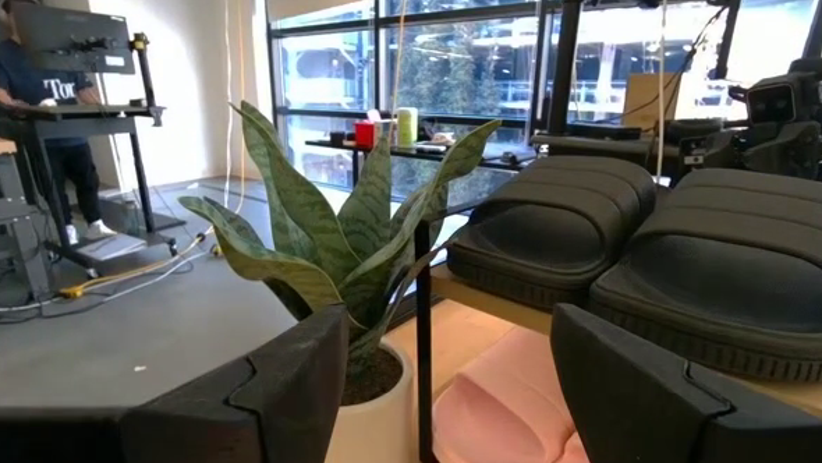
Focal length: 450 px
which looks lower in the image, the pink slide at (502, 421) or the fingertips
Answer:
In the image, the pink slide at (502, 421) appears lower than the fingertips.
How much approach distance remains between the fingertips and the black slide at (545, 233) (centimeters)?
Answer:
The black slide at (545, 233): 14.1 cm.
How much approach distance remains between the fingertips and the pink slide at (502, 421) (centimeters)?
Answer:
The pink slide at (502, 421): 17.4 cm.
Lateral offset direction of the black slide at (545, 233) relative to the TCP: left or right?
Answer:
Hmm, right.
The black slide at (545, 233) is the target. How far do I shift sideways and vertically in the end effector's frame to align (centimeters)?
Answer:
The gripper should go 6.3 cm to the right and 2.3 cm down.
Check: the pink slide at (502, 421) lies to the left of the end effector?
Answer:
No.
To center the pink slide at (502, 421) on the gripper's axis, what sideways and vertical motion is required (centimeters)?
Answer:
To center the pink slide at (502, 421) on the tool axis, the gripper moves 5.6 cm to the right and 18.1 cm down.
